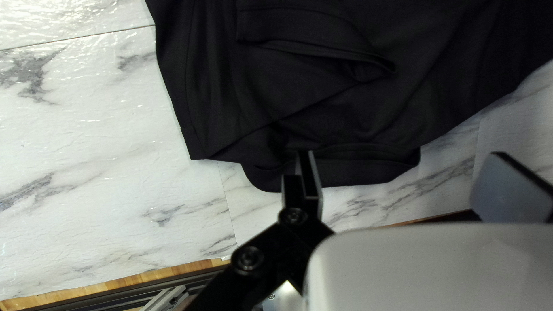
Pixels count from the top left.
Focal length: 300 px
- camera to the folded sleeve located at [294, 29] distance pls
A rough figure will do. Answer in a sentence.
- The distance from the camera to the folded sleeve located at [294, 29] is 28 centimetres.
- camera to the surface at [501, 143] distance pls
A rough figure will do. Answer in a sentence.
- The distance from the camera to the surface at [501, 143] is 37 centimetres.
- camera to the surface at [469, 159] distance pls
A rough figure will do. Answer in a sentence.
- The distance from the camera to the surface at [469, 159] is 37 centimetres.
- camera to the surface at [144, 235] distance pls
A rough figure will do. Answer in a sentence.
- The distance from the camera to the surface at [144, 235] is 36 centimetres.
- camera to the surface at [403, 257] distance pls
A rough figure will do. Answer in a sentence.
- The distance from the camera to the surface at [403, 257] is 7 centimetres.
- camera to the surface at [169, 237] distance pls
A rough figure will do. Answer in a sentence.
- The distance from the camera to the surface at [169, 237] is 36 centimetres.
